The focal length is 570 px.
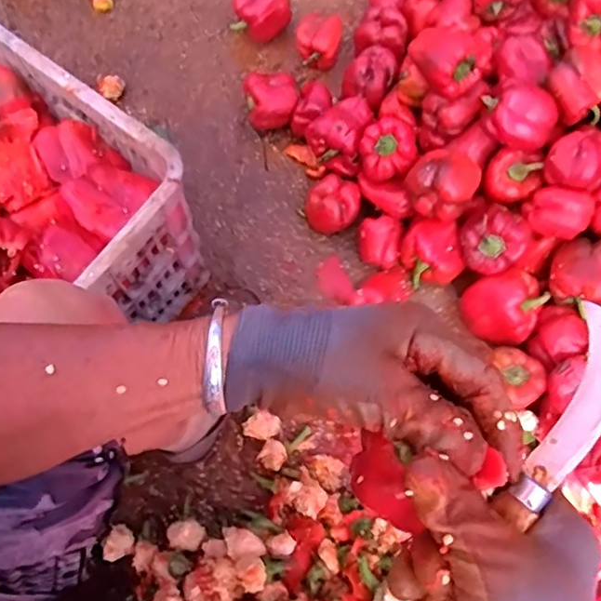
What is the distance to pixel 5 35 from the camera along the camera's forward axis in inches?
24.73

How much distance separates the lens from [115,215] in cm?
60.2

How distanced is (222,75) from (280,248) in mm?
340

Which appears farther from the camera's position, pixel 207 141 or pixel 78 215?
pixel 207 141

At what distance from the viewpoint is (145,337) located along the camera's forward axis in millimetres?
283

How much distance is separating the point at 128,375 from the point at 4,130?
0.528 metres

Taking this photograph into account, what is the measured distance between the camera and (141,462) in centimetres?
74.7

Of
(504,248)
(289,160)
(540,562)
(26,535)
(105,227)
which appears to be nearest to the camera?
(540,562)

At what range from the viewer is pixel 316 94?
0.885 meters

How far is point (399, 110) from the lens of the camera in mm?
890

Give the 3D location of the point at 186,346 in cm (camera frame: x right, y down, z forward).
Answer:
(-5.7, 2.3, 28.4)

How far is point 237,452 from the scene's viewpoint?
78.0cm

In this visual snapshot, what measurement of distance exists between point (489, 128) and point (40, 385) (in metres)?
0.684

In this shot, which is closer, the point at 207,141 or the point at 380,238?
the point at 380,238

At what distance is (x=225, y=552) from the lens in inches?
27.27

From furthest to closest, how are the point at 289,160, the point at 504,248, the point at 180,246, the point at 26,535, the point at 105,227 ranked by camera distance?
the point at 289,160 > the point at 504,248 > the point at 180,246 > the point at 105,227 > the point at 26,535

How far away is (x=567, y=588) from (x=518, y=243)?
585mm

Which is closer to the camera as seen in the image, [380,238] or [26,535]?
[26,535]

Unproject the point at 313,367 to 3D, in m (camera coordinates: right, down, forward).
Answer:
(0.006, 0.032, 0.269)

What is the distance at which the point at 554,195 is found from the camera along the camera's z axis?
0.753 m

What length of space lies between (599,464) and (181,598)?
0.525 m

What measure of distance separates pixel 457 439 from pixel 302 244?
2.099 ft

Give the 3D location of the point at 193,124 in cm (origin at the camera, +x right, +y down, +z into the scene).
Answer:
(-18.2, -29.7, 96.1)
